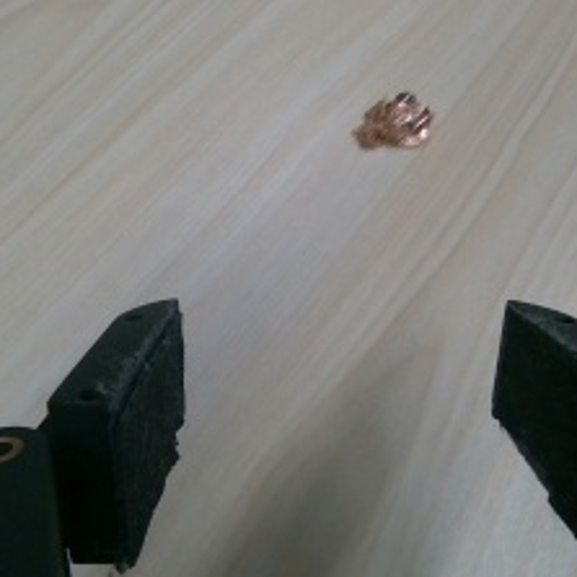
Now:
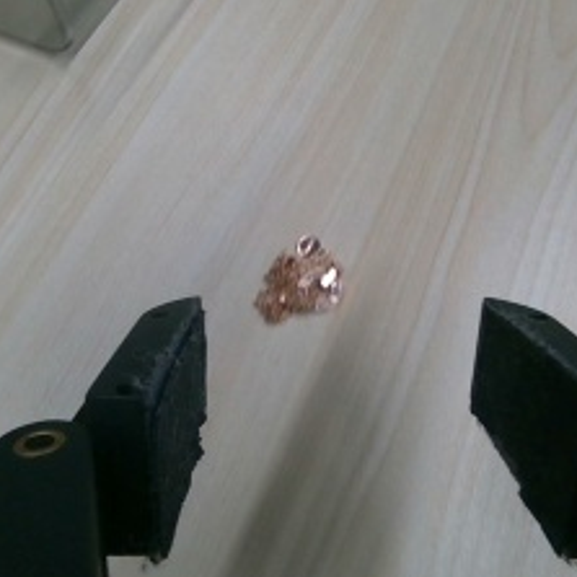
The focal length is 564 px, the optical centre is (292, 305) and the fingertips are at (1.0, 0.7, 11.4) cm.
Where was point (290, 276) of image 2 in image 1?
[387, 115]
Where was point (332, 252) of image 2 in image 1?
[426, 105]
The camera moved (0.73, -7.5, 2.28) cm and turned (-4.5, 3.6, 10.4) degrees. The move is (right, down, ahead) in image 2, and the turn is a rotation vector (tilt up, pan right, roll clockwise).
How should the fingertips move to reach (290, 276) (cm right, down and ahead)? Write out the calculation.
In image 1: (387, 115)
Lens distortion: small
With the camera's turn undone = (387, 115) rotated by (4.5, -3.6, -10.4) degrees = (313, 55)
Shift in y = 55 − 276 = -221 px
Pixels from centre = 55 − 305 = -250 px
Depth = (focal length × move down − pixels from centre × move ahead) / shift = (564 × (-7.5) − (-250) × 2.28) / (-221) = (-4230 − (-570)) / (-221) = -3660 / (-221) = 16.6 cm
Right of the camera = (x − centre x) × depth / focal length = (290 − 292) × 16.6 / 564 = -0.1 cm
Down from the camera = (y − centre y) × depth / focal length = (276 − 305) × 16.6 / 564 = -0.9 cm
From the fingertips = (right, down, depth) − fingertips = (-0.1, -0.9, 16.6) − (1.0, 0.7, 11.4) = (-1.1, -1.6, 5.2) cm
Between the fingers? no
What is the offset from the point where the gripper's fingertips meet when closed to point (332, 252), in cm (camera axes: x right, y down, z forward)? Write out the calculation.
In image 1: (426, 105)
Lens distortion: small
With the camera's turn undone = (426, 105) rotated by (4.5, -3.6, -10.4) degrees = (350, 38)
Shift in y = 38 − 252 = -214 px
Pixels from centre = 38 − 305 = -267 px
Depth = (focal length × move down − pixels from centre × move ahead) / shift = (564 × (-7.5) − (-267) × 2.28) / (-214) = (-4230 − (-608.76)) / (-214) = -3621.24 / (-214) = 16.9 cm
Right of the camera = (x − centre x) × depth / focal length = (332 − 292) × 16.9 / 564 = 1.2 cm
Down from the camera = (y − centre y) × depth / focal length = (252 − 305) × 16.9 / 564 = -1.6 cm
From the fingertips = (right, down, depth) − fingertips = (1.2, -1.6, 16.9) − (1.0, 0.7, 11.4) = (0.2, -2.3, 5.5) cm
Between the fingers? no
